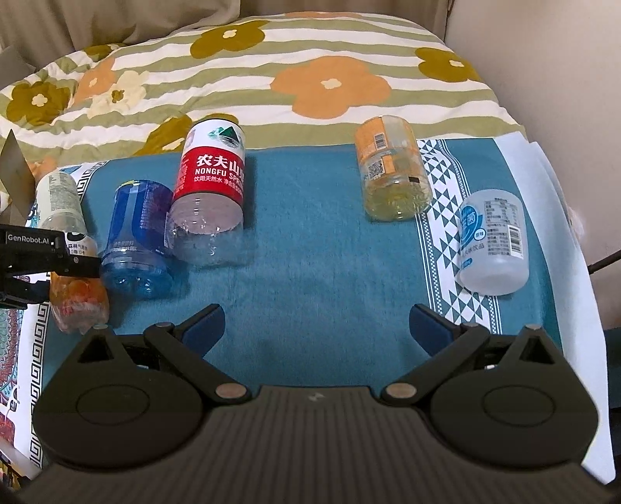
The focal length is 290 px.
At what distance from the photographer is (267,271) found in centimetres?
23.6

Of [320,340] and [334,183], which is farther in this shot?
[334,183]

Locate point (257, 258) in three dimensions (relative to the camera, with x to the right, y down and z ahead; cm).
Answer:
(-4.8, 1.7, 24.1)

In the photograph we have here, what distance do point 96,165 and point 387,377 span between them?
434 mm

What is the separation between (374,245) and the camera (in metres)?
0.246

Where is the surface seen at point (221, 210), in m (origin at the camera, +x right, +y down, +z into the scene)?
(-0.069, -0.021, 0.206)

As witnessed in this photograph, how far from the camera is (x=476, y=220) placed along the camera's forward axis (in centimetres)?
20.5

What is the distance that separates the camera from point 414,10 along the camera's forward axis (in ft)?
3.068

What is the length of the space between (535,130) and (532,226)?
653 mm

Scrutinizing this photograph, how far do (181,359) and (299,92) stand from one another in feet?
2.221

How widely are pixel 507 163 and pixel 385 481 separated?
367mm

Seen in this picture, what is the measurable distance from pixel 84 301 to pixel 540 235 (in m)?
0.429

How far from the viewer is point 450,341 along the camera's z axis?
0.089 meters

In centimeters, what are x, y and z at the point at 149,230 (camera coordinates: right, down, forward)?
(-12.6, -0.6, 19.6)

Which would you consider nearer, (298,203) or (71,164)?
(298,203)

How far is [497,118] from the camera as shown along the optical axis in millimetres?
525

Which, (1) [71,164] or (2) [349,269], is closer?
(2) [349,269]

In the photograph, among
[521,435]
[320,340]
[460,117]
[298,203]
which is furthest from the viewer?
[460,117]

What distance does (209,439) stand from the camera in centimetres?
4.0

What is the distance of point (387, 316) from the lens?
0.217 m

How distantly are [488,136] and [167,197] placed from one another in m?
0.582

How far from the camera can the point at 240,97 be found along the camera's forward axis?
2.046 feet

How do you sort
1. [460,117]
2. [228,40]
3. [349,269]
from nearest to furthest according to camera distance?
1. [349,269]
2. [460,117]
3. [228,40]
